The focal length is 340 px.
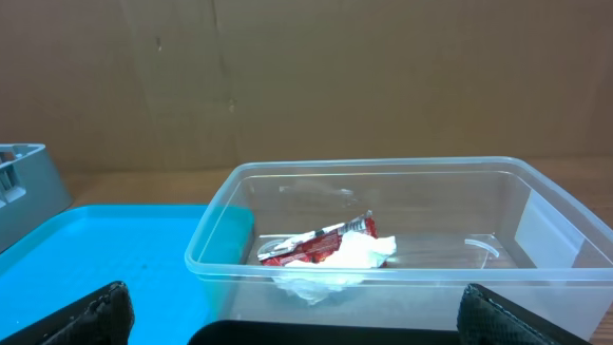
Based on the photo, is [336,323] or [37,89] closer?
[336,323]

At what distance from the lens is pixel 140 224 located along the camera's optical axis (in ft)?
1.567

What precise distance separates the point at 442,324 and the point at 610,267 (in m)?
0.120

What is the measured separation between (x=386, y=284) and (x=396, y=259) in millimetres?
151

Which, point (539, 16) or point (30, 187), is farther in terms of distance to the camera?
point (539, 16)

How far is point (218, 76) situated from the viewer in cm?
57.4

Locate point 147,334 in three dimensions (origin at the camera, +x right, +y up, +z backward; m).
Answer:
(-0.146, -0.149, -0.304)

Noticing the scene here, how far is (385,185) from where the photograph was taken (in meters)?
0.401

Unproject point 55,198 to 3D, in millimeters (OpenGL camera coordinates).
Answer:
(-394, -41, -516)

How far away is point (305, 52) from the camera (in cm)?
55.2

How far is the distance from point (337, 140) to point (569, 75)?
1.240ft

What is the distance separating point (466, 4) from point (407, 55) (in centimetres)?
10.5

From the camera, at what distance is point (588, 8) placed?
0.510m

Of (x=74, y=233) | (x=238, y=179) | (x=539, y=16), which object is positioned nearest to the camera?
(x=238, y=179)

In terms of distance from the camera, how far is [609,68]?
54.5 centimetres

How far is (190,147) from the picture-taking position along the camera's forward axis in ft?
2.084

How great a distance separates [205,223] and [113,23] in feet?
1.443

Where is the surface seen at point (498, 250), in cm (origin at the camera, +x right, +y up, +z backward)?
(21.5, -8.8, -38.9)

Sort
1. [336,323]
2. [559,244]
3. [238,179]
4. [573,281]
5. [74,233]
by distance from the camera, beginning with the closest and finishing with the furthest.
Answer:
[573,281] < [336,323] < [559,244] < [238,179] < [74,233]

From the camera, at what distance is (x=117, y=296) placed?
0.086 meters

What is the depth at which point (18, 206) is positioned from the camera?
460 millimetres

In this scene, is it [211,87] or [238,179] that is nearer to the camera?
[238,179]

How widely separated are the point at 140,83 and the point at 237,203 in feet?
1.154
